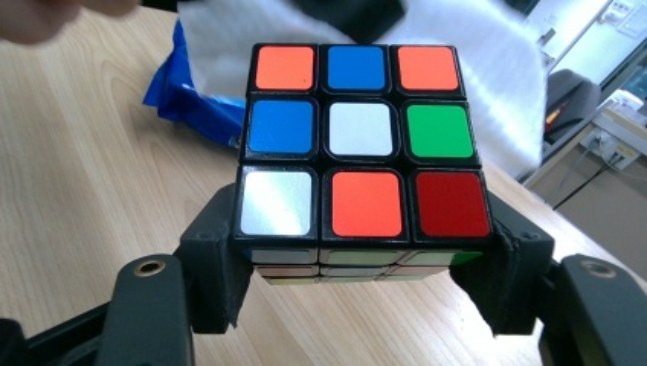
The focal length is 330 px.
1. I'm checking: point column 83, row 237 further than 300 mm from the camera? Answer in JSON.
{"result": false}
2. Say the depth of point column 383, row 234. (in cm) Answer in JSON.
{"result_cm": 7.1}
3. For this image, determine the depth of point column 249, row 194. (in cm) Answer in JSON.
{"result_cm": 7.5}
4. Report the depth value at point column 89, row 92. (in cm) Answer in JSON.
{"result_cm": 25.2}
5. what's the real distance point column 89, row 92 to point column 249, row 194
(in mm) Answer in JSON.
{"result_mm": 250}
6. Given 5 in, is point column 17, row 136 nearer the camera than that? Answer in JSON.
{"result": false}
